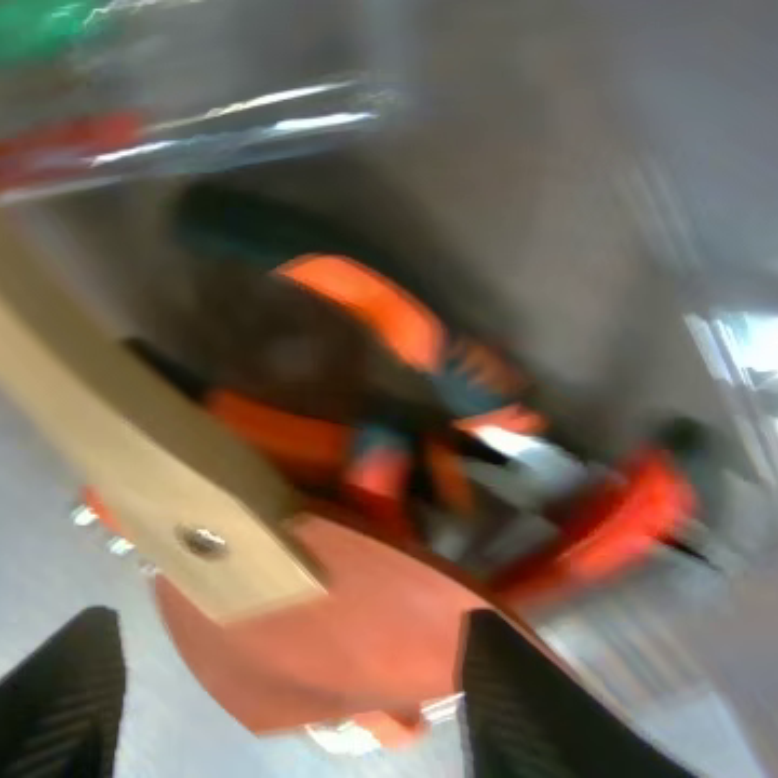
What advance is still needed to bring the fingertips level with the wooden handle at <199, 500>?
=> About 4.3 centimeters along the axis.
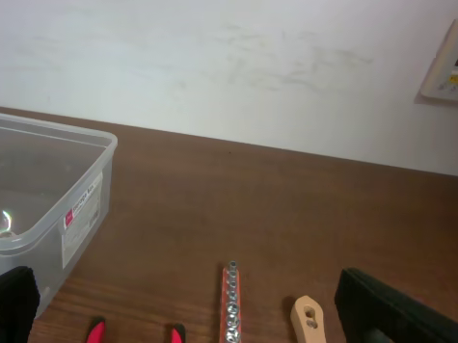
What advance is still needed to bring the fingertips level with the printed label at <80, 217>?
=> About 16.3 centimeters along the axis.
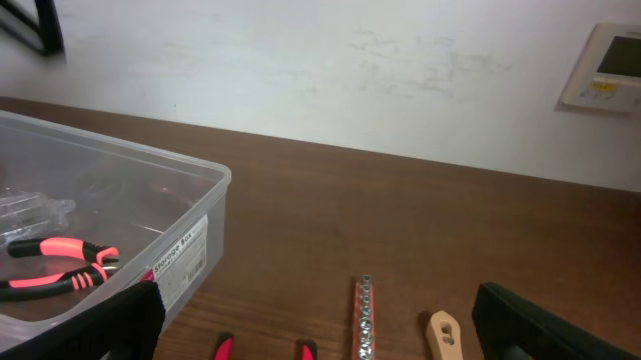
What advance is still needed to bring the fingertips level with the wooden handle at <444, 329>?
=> About 13.1 centimeters along the axis.
